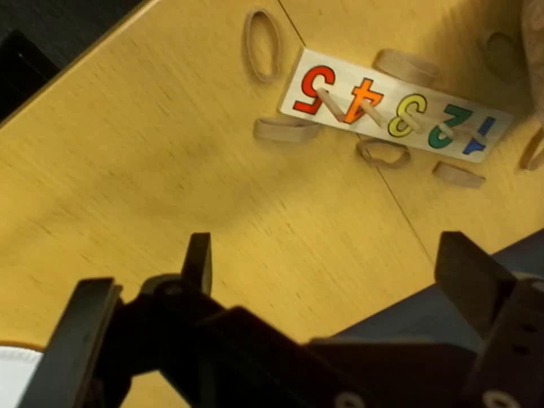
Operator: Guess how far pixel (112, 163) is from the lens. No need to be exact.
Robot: 14 in.
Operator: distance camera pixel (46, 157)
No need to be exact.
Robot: 13 in.
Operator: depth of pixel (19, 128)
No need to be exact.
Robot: 13 in.
